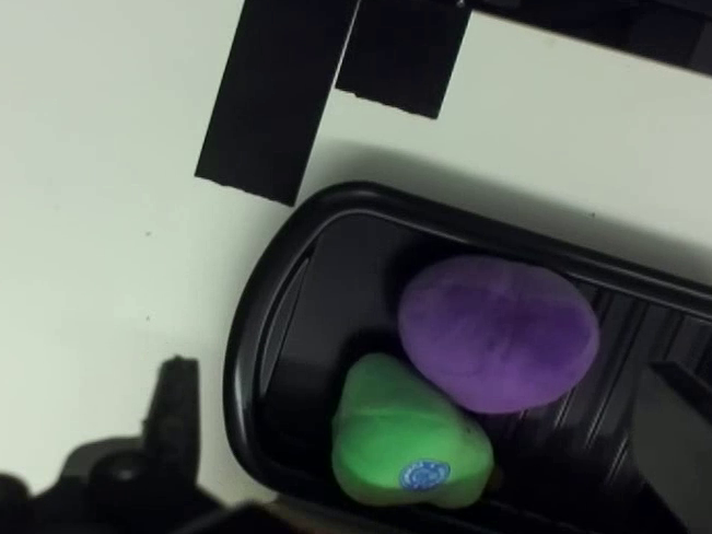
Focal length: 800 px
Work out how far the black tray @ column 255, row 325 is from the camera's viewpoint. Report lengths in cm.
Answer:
Depth: 37.1 cm.
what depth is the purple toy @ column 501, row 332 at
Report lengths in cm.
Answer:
Somewhere near 33.6 cm.
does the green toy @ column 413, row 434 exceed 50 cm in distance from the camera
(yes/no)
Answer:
No.
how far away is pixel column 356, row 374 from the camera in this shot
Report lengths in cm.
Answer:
Estimated at 37.2 cm.
